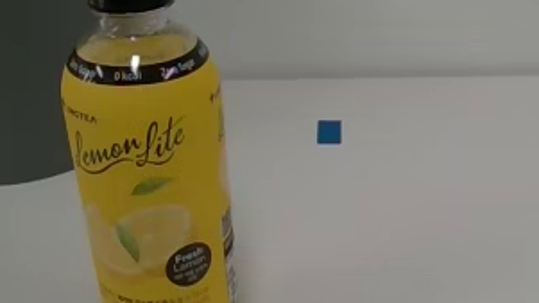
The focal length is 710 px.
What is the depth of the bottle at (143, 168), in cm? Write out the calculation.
Real size ≈ 6.0 cm
Edges: (75, 175), (225, 160)
Apparent size = √((225 − 75)² + (175 − 160)²) = 151 px
Distance from the camera = focal length × real size ÷ apparent size = 710 × 6.0 ÷ 151 = 28.2 cm
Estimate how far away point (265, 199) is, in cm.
47.7
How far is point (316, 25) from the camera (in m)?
0.63
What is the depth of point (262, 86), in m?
0.64
